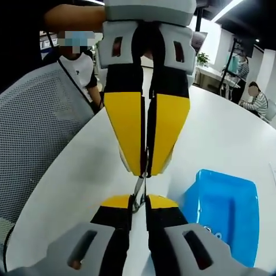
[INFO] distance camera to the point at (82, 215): 4.9 inches
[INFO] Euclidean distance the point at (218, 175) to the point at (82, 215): 7.5 inches
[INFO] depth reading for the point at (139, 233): 4.7 inches
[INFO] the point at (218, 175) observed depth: 5.2 inches
